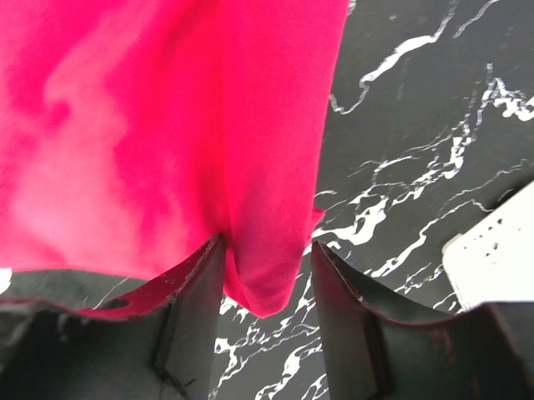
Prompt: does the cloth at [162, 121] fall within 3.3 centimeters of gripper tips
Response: No.

